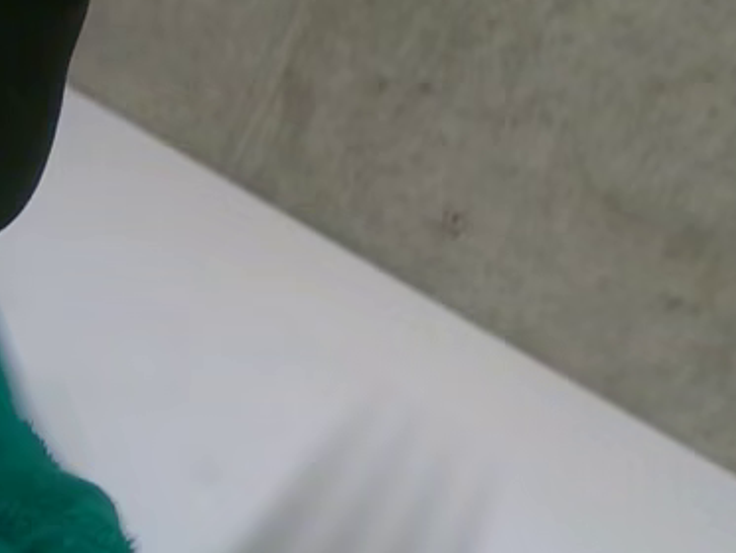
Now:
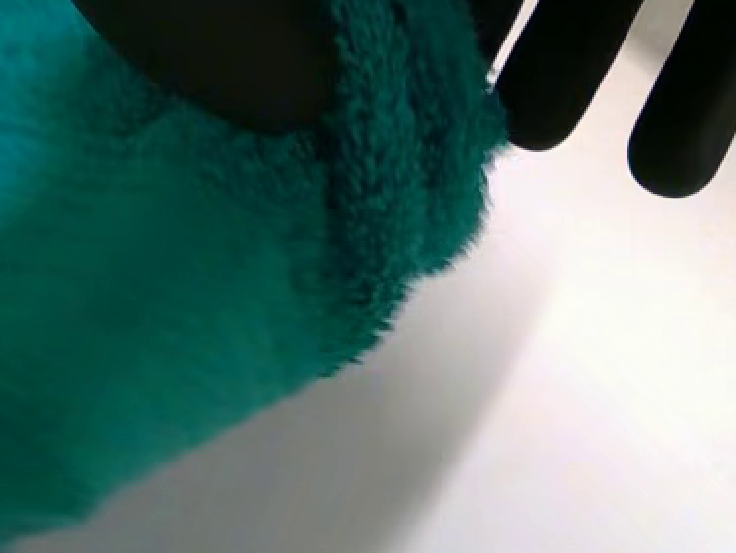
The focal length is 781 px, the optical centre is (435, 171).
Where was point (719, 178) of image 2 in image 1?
[538, 446]
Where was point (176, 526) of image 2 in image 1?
out of view
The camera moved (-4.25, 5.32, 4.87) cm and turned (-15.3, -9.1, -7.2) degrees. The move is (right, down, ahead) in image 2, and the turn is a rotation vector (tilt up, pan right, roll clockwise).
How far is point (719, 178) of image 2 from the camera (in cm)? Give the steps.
Match in image 1: (538, 446)
Lens distortion: small
Corrected for the turn = (538, 446) rotated by (15.3, 9.1, 7.2) degrees = (637, 250)
Shift in x = 637 - 719 = -82 px
Pixels from centre = 637 - 435 = 202 px
Depth = (focal length * move right - pixels from centre * move ahead) / shift = (781 * (-4.25) - 202 * 4.87) / (-82) = (-3319.25 - 983.74) / (-82) = -4302.99 / (-82) = 52.5 cm
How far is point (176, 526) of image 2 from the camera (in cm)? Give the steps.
Match in image 1: out of view, so can't triangulate
Estimated depth ~ 18.1 cm
